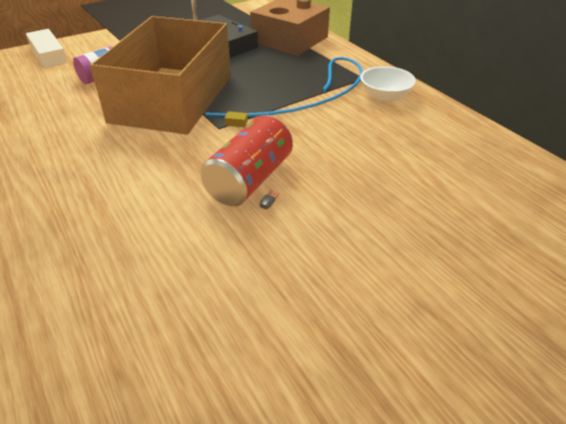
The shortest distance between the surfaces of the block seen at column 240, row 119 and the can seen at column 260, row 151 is 62 mm.
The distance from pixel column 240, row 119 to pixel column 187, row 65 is 106 mm.
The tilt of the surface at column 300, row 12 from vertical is 88°.
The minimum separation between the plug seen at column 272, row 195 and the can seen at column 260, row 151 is 13 mm.
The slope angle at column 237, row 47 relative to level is 90°.
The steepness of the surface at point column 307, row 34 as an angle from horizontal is 90°.
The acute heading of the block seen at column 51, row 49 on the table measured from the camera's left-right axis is 57°.
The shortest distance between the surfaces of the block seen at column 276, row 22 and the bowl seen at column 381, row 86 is 165 mm.
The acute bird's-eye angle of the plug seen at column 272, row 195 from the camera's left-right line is 64°.
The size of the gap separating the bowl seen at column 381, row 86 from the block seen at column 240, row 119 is 195 mm.
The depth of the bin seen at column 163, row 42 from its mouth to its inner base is 91 mm.
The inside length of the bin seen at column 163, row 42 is 191 mm.
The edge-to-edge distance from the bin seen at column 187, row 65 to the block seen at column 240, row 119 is 43 mm.
